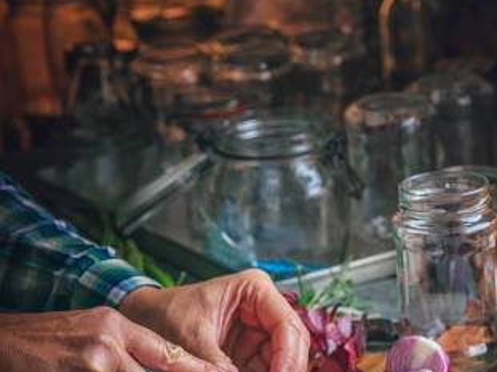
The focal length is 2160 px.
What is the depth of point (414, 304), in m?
1.569
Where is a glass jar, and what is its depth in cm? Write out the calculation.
Location: (449, 265)
Endpoints: (435, 171), (465, 371)
Apparent size = sqrt((465 - 435)**2 + (371 - 171)**2) = 202 px
Real size ~ 14.5 cm
Distance from the camera = focal length * real size / apparent size = 2160 * 14.5 / 202 = 155.0 cm
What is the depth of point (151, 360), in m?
1.385
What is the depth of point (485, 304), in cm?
156.1
